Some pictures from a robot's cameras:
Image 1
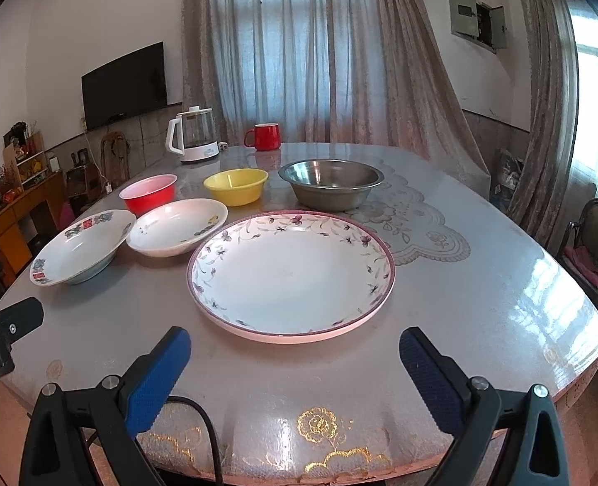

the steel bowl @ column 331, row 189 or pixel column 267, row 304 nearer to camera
pixel column 267, row 304

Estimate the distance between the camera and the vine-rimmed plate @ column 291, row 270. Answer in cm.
27.9

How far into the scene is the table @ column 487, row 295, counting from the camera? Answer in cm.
23.6

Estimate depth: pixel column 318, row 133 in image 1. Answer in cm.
187.4

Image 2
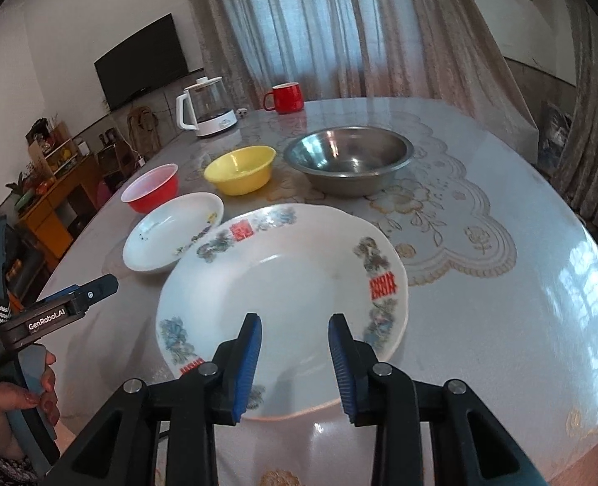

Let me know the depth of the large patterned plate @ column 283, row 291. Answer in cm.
23.1

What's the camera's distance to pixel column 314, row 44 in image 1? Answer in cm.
148.1

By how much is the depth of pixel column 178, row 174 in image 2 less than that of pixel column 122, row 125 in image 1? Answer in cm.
127.9

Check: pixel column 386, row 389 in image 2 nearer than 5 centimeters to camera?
no

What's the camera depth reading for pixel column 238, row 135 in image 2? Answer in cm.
61.9

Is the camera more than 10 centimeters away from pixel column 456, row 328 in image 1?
yes

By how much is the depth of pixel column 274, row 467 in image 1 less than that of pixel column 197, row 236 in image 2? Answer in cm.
20.2

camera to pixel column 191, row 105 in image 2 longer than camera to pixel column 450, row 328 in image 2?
yes

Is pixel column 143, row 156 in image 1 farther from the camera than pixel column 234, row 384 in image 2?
yes

